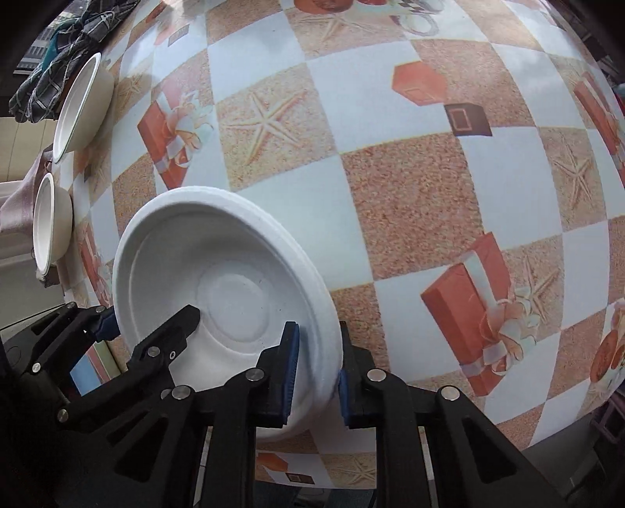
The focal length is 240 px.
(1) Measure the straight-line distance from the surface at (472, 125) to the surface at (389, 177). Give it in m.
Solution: About 0.059 m.
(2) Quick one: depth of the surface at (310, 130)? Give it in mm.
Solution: About 110 mm.
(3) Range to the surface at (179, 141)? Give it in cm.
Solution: About 12.9 cm.
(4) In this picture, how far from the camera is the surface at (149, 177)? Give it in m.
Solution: About 0.139 m.
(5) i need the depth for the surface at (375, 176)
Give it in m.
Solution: About 0.108 m.
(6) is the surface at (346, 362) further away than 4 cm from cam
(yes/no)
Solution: Yes.
